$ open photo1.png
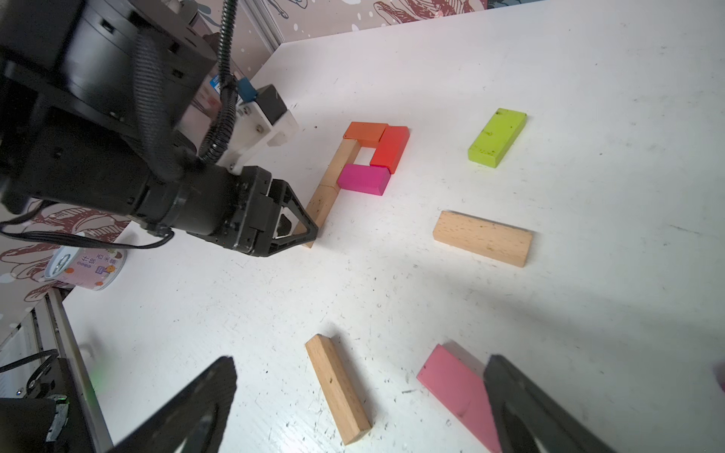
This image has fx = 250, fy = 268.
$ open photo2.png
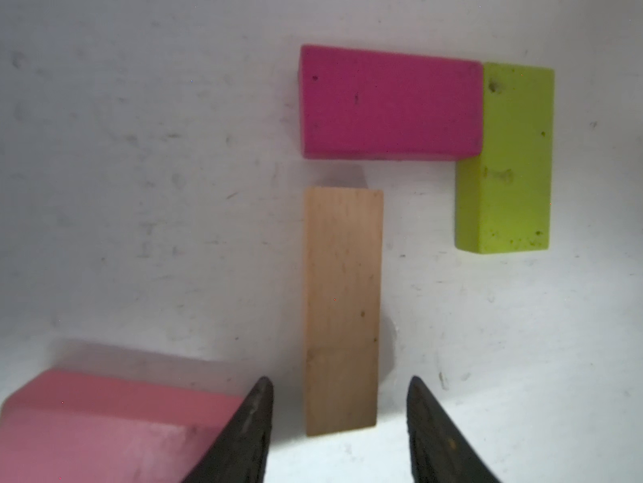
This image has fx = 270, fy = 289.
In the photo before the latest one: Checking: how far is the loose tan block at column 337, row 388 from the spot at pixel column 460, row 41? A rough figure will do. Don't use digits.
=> forty-five centimetres
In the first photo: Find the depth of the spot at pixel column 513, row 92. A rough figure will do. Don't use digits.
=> thirty centimetres
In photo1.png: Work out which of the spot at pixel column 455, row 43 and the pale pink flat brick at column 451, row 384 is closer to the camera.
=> the pale pink flat brick at column 451, row 384
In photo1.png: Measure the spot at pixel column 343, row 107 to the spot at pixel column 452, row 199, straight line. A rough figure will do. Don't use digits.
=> twenty-five centimetres
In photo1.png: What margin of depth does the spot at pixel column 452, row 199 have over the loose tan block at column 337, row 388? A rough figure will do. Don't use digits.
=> seven centimetres
